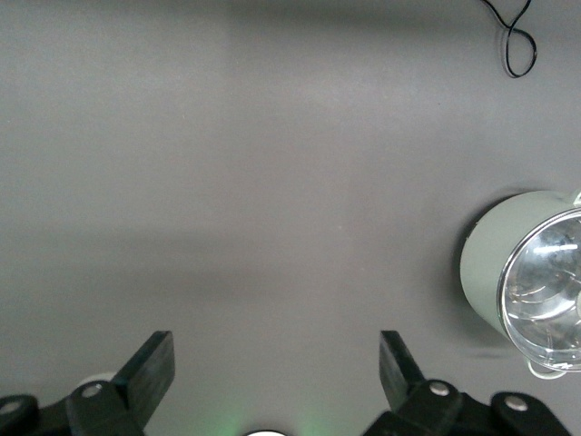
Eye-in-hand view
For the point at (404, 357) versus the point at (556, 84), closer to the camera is the point at (404, 357).
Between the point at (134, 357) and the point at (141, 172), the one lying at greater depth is the point at (141, 172).
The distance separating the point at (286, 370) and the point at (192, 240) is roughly 301 millimeters.
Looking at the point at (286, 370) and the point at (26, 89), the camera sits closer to the point at (26, 89).
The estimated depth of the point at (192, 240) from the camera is 598 millimeters.
